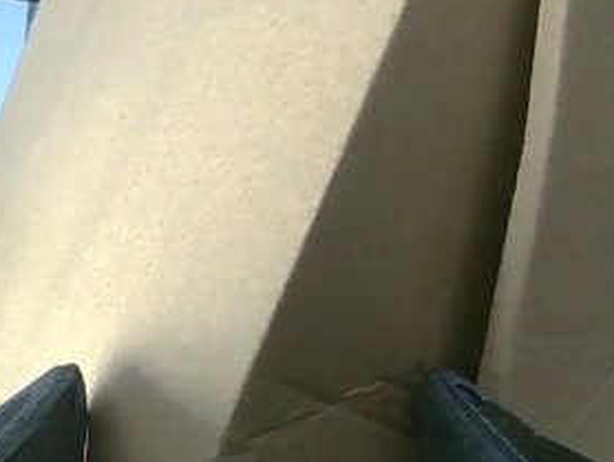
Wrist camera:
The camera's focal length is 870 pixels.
What's the range from the camera to the point at (416, 339)? Measure in centimetres.
=> around 13.7 centimetres
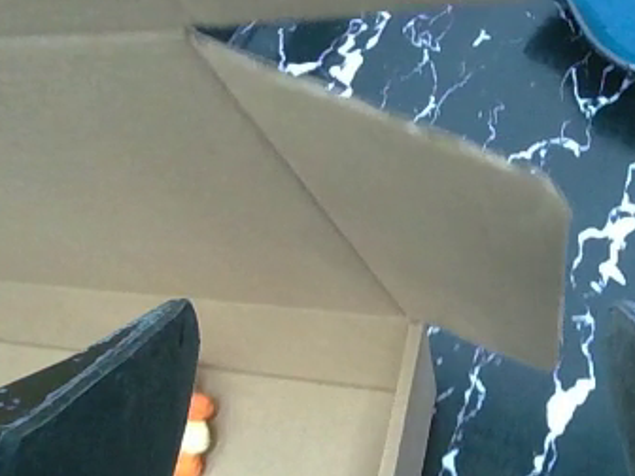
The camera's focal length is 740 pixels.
What's the range from the camera to the point at (237, 422)? Measure in centimetres.
=> around 32.5 centimetres
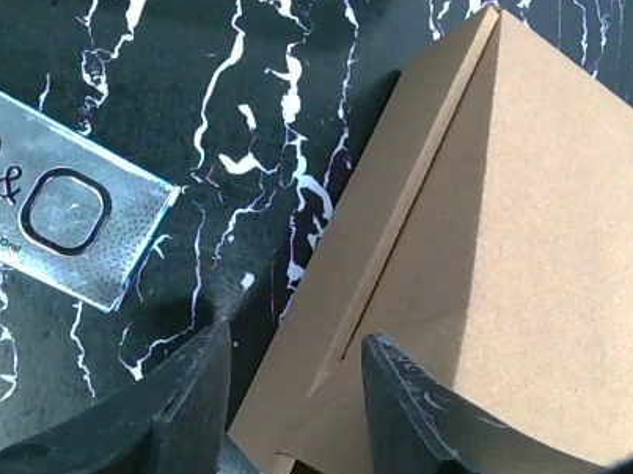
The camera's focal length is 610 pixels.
What's the range from the camera to the point at (457, 190)? Measure in centimetres.
=> around 18.4 centimetres
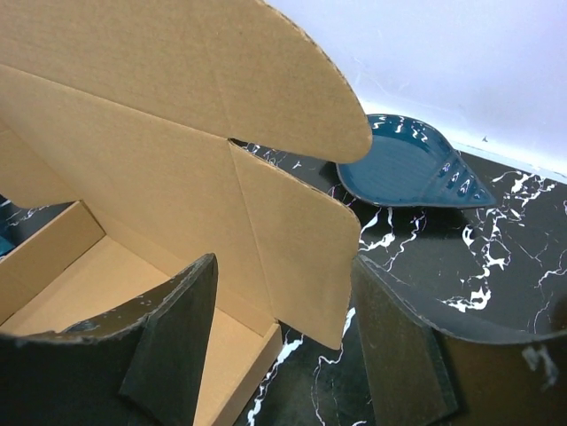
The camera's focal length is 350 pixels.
What's the range from the camera to the point at (201, 174)? Measure in centimetres.
=> around 17.0 centimetres
